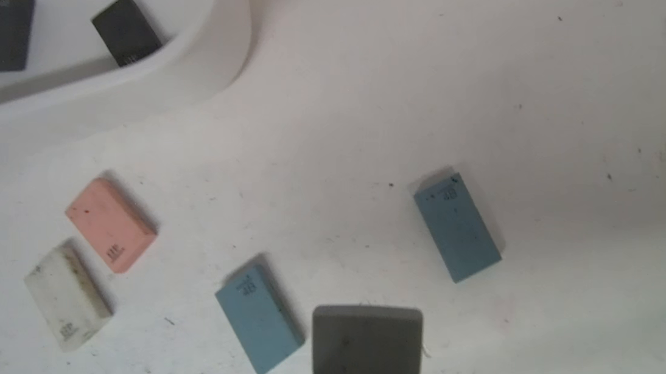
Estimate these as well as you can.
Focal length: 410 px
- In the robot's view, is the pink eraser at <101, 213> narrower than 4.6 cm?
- yes
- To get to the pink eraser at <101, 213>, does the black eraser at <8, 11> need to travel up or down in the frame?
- down
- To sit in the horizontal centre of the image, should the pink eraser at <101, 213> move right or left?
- right
